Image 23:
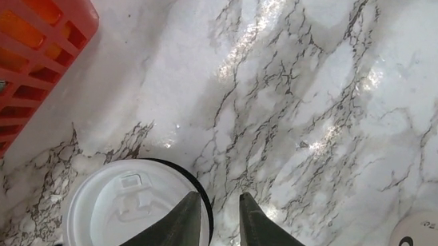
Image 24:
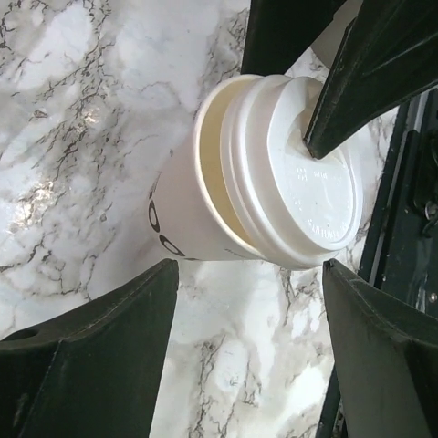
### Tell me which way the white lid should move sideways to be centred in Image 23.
right

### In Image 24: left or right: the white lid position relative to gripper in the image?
right

